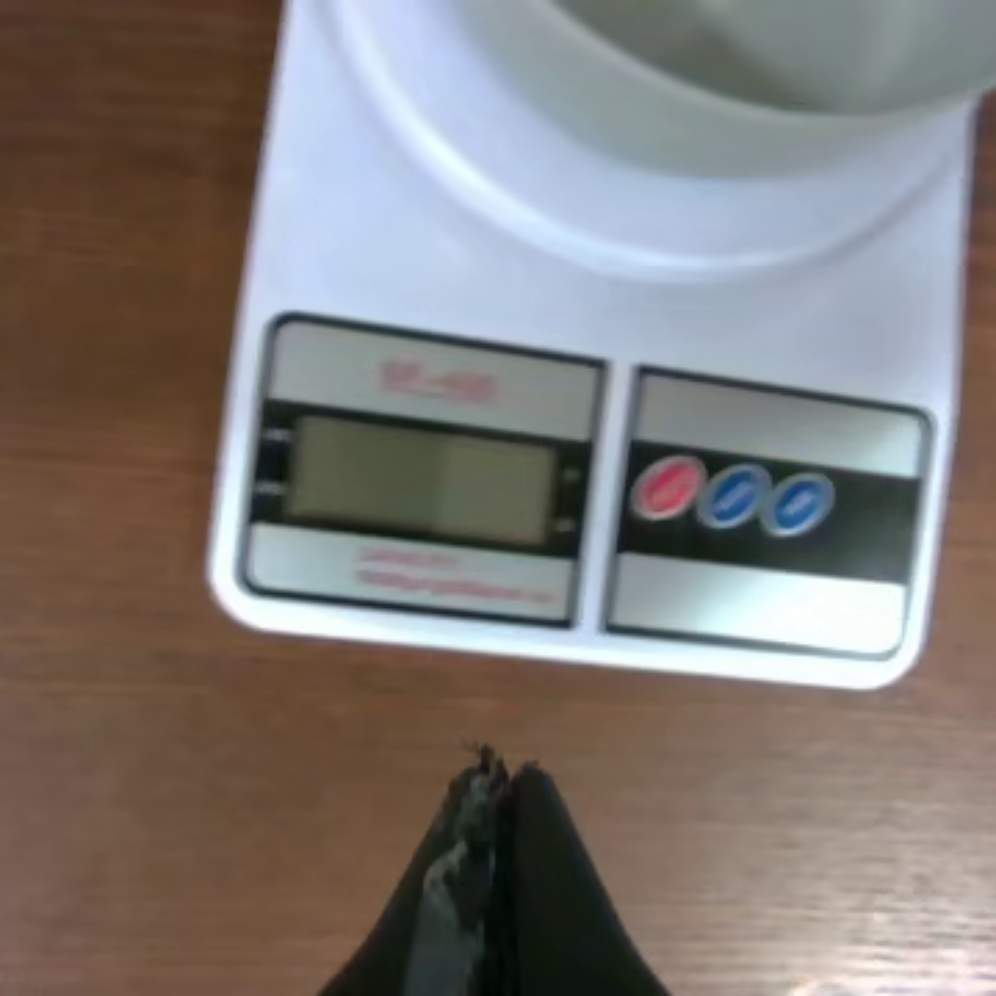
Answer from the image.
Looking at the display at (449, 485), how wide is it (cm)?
2.1 cm

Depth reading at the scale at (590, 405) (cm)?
18.6 cm

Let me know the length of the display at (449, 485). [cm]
5.2 cm

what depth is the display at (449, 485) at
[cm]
18.2 cm

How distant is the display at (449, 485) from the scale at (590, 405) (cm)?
3.3 cm

